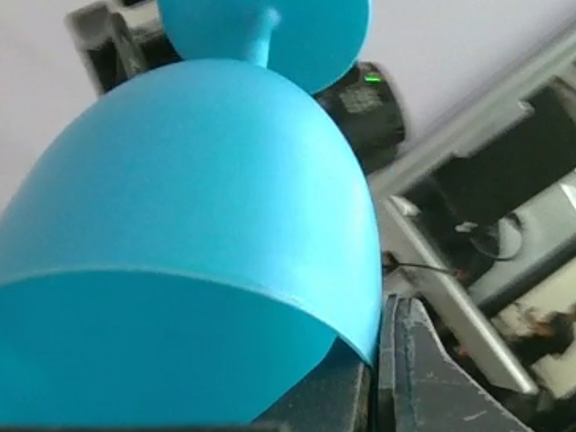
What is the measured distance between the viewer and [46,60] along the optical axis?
0.70 metres

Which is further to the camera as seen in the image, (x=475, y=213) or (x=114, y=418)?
(x=475, y=213)

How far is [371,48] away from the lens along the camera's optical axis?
73.4 centimetres

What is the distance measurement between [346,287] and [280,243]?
0.01m

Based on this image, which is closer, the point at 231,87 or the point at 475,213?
the point at 231,87

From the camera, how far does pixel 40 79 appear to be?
0.71 m

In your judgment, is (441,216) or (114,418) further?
(441,216)

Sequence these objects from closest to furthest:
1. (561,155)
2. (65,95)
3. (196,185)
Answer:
(196,185) → (65,95) → (561,155)

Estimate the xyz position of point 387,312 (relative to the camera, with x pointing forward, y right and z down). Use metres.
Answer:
(0.135, 0.020, 0.019)

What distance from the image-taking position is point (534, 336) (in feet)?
14.63

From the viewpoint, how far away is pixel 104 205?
0.11 m

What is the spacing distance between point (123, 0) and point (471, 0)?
0.46 m

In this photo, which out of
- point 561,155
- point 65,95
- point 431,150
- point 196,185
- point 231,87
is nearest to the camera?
point 196,185

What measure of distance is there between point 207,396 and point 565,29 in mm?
740

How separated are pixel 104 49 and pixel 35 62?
1.384 feet

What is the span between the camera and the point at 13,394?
0.471 ft

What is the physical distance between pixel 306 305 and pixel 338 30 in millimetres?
152

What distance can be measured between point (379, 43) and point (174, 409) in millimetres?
633

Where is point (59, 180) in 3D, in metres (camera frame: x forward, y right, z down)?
(0.121, -0.038, -0.006)

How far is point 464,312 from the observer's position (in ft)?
3.12

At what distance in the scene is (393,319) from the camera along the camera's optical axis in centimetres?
12.9

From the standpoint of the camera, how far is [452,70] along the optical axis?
76.5 cm

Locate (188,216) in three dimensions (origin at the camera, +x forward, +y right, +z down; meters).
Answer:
(0.107, -0.015, 0.000)
